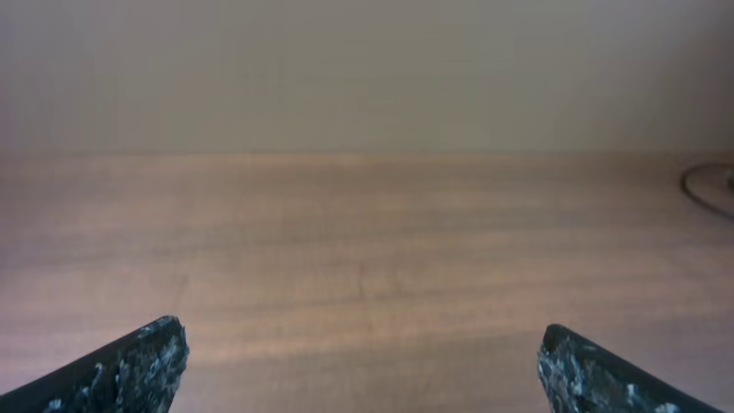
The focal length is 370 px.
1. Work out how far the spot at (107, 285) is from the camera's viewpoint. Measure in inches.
13.2 inches
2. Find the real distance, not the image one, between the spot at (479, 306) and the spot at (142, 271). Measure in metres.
0.322 metres
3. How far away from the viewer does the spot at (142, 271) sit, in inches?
13.9 inches
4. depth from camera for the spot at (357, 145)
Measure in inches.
24.7 inches
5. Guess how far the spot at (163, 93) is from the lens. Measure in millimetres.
534 millimetres
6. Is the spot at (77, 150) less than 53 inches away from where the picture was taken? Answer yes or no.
yes
